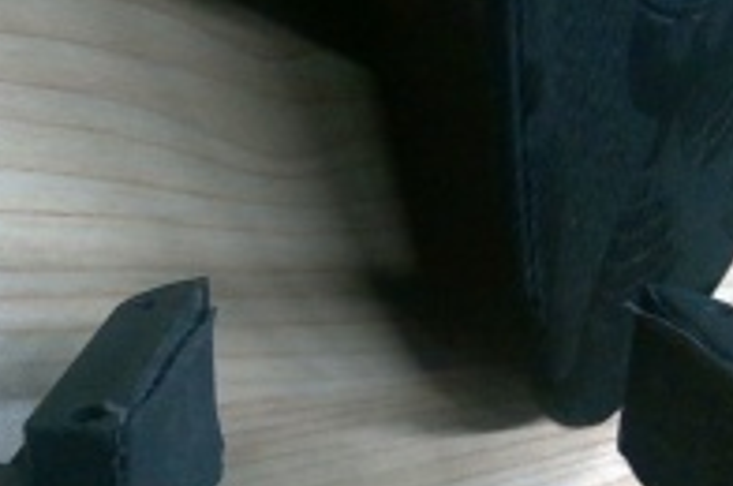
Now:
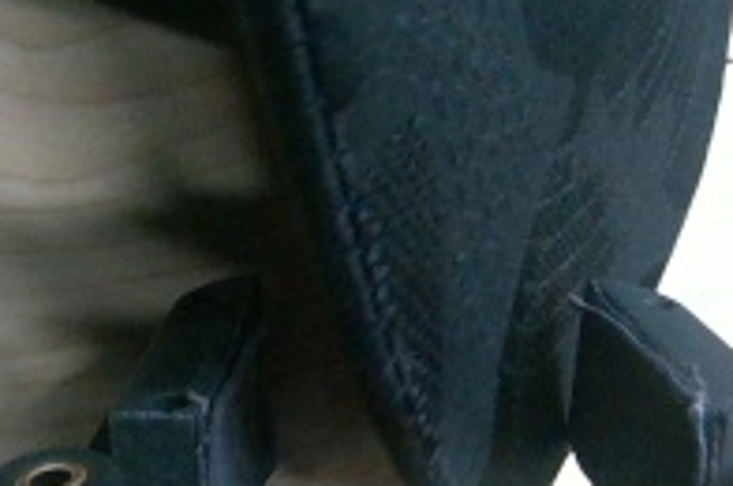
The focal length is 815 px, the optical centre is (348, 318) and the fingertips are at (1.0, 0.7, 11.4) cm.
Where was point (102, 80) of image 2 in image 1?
[306, 87]
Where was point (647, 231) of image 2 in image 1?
[705, 251]
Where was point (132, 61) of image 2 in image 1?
[328, 76]
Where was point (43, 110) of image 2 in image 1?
[270, 103]
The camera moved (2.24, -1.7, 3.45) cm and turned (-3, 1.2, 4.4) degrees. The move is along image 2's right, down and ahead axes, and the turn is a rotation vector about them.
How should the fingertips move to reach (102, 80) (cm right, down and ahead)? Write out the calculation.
Same point in image 1: (306, 87)
Lens distortion: small
With the camera's turn undone = (306, 87) rotated by (3, -1.2, -4.4) degrees = (268, 44)
Shift in x = 268 - 102 = 166 px
Pixels from centre = 268 - 348 = -80 px
Depth = (focal length · move right - pixels from centre · move ahead) / shift = (815 · 2.24 - (-80) · 3.45) / 166 = (1825.6 - (-276)) / 166 = 2101.6 / 166 = 12.7 cm
Right of the camera = (x - centre x) · depth / focal length = (102 - 348) · 12.7 / 815 = -3.8 cm
Down from the camera = (y - centre y) · depth / focal length = (80 - 318) · 12.7 / 815 = -3.7 cm
Offset = (right, down, depth) - fingertips = (-3.8, -3.7, 12.7) - (1.0, 0.7, 11.4) = (-4.8, -4.4, 1.3) cm
Is that point where the fingertips would close? no
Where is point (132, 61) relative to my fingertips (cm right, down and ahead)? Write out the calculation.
Same point in image 1: (328, 76)
Lens distortion: small
With the camera's turn undone = (328, 76) rotated by (3, -1.2, -4.4) degrees = (290, 32)
Shift in x = 290 - 132 = 158 px
Pixels from centre = 290 - 348 = -58 px
Depth = (focal length · move right - pixels from centre · move ahead) / shift = (815 · 2.24 - (-58) · 3.45) / 158 = (1825.6 - (-200.1)) / 158 = 2025.7 / 158 = 12.8 cm
Right of the camera = (x - centre x) · depth / focal length = (132 - 348) · 12.8 / 815 = -3.4 cm
Down from the camera = (y - centre y) · depth / focal length = (61 - 318) · 12.8 / 815 = -4.0 cm
Offset = (right, down, depth) - fingertips = (-3.4, -4.0, 12.8) - (1.0, 0.7, 11.4) = (-4.4, -4.7, 1.4) cm
Is that point where the fingertips would close? no
